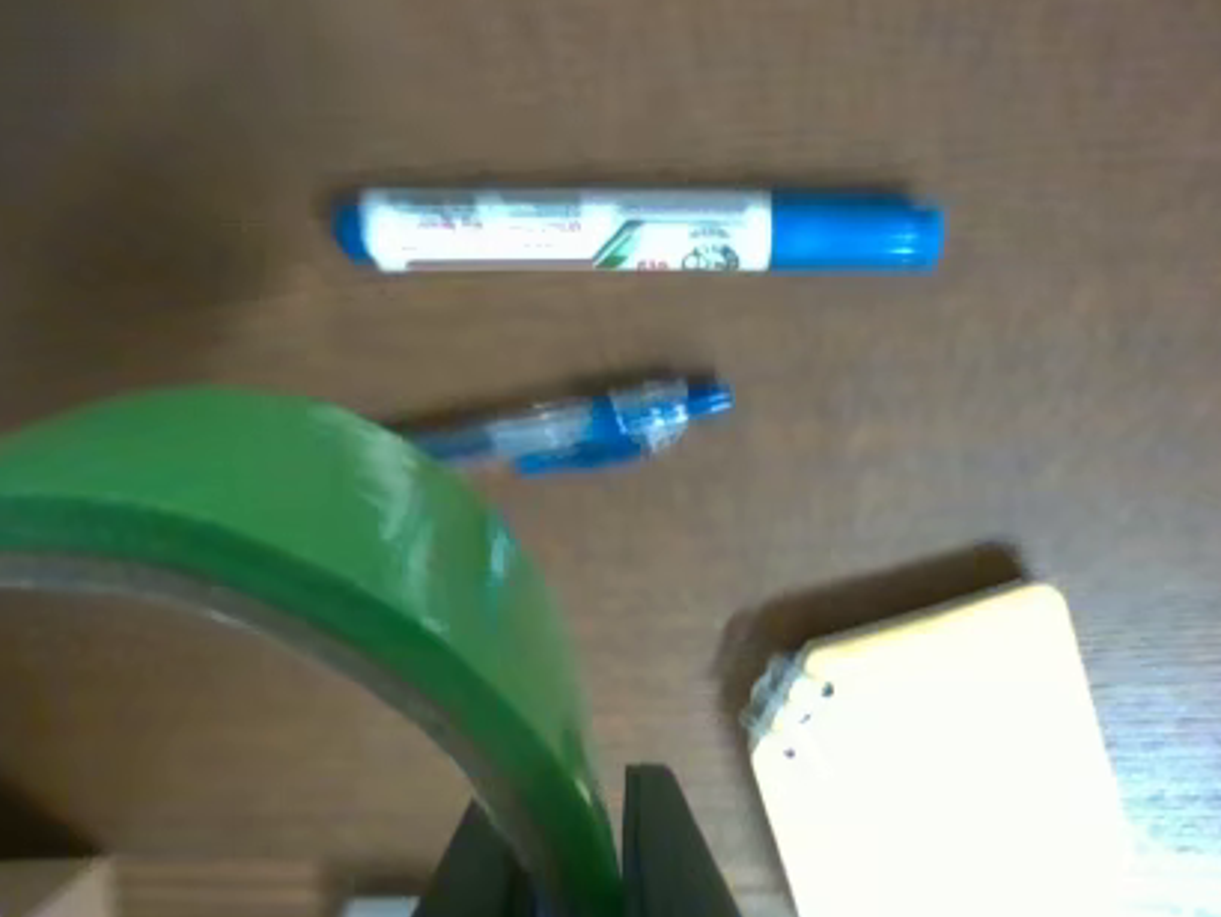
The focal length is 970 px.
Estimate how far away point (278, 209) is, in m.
0.242
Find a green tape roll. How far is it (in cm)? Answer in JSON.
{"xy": [224, 501], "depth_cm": 7.6}
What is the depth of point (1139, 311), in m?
0.230
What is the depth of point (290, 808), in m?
0.258
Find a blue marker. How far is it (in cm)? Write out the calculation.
Location: (403, 227)
Edges: (335, 229), (942, 229)
Apparent size = 942 - 335 = 607 px
Real size ≈ 14.2 cm
Depth = focal length · real size / apparent size = 970 · 14.2 / 607 = 22.7 cm
